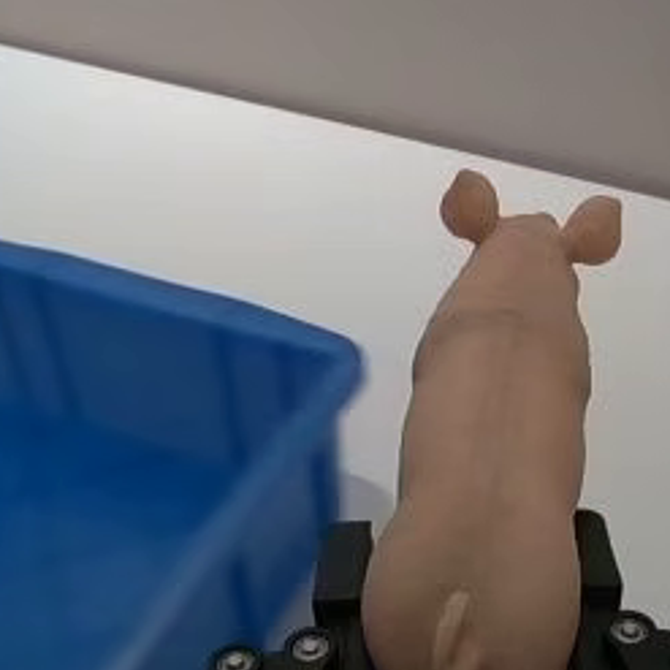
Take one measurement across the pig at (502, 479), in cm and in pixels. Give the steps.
Actual size: about 2.7 cm
Edges: (401, 465), (578, 490)
Size in the image = sqrt((578 - 401)^2 + (490 - 465)^2) = 179 px
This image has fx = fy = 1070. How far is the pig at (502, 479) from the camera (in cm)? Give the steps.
Depth = focal length * actual size / size in the image = 1070 * 2.7 / 179 = 16.1 cm
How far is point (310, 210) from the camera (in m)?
0.534
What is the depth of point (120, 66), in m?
0.672
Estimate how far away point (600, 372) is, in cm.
43.2
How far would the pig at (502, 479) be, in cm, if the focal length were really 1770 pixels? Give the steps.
Depth = focal length * actual size / size in the image = 1770 * 2.7 / 179 = 26.7 cm
